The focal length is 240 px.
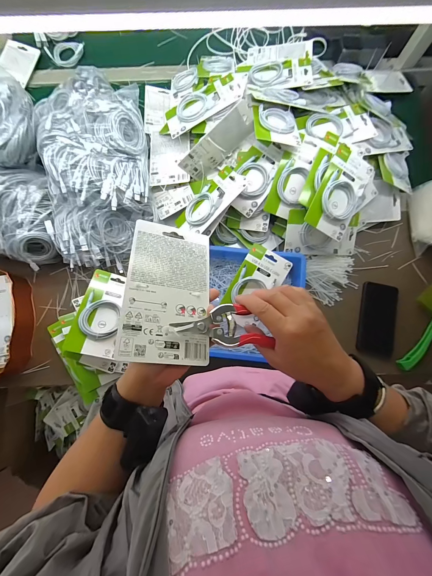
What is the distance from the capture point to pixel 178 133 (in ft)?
1.869

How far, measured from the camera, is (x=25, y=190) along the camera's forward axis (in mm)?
542

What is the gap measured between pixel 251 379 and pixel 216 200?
363mm

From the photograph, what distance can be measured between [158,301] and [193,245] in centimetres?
9.8

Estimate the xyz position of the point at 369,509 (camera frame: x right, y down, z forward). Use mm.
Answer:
(112, 161, 177)

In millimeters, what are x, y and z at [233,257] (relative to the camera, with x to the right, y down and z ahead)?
(42, -74, 586)

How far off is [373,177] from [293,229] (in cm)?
24.9

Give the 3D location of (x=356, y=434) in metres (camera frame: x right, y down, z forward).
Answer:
(0.133, 0.139, 0.230)

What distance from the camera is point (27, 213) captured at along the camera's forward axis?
537 millimetres

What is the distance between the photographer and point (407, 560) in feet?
0.522

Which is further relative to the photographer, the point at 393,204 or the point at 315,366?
the point at 393,204

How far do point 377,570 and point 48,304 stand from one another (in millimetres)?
697

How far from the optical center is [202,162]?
56.0 centimetres

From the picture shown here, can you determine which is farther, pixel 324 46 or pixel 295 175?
pixel 324 46

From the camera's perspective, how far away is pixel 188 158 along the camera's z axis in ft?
1.750

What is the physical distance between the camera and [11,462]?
0.851 m

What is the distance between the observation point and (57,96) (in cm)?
61.4

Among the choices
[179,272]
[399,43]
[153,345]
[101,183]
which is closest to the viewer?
[153,345]

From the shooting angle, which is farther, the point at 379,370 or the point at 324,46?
the point at 324,46

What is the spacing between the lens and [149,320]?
264mm

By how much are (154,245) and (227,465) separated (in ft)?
0.799

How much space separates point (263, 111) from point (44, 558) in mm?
730

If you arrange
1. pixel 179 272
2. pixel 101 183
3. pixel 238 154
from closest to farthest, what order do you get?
pixel 179 272, pixel 101 183, pixel 238 154
